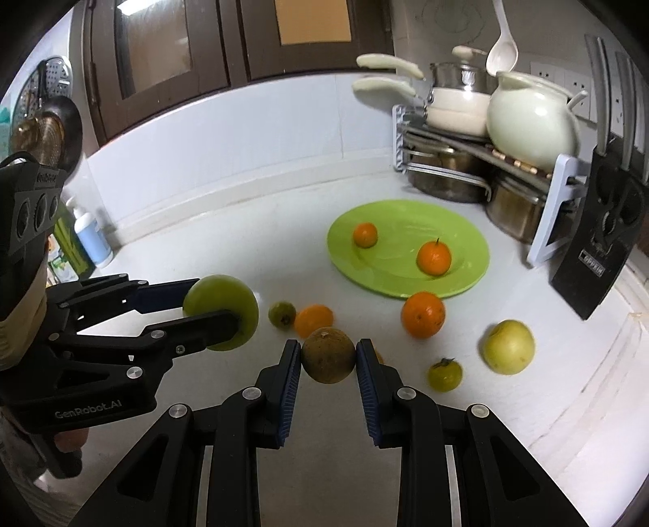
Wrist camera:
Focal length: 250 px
When the spot at (331,202) and the spot at (278,483) are compared by distance to the camera, the closer is the spot at (278,483).
The estimated depth of the spot at (209,358) from the camera is 230 mm.
The range from the camera to the spot at (349,119) is 470 mm.
The direct distance between the spot at (209,358) and the spot at (328,77) works out to 542 mm.
